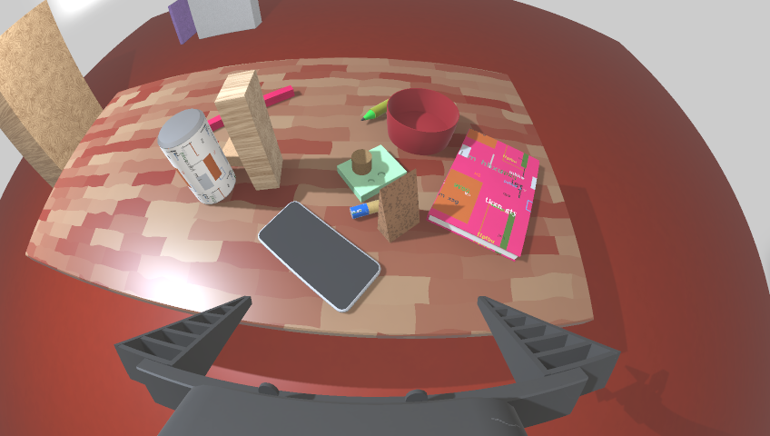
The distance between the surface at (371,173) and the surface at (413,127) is 12.1 centimeters.
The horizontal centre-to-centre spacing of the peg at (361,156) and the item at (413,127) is 12.3 centimeters.
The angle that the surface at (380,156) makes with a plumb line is 90°.
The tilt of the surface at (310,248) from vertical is 90°.
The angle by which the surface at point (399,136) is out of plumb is 5°.
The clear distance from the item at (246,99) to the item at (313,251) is 3.5 centimeters.
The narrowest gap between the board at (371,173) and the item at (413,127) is 2.3 centimeters.
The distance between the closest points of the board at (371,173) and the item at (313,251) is 5.2 centimeters.
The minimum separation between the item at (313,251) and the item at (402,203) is 3.0 centimeters.
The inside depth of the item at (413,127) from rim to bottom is 4.4 centimeters.
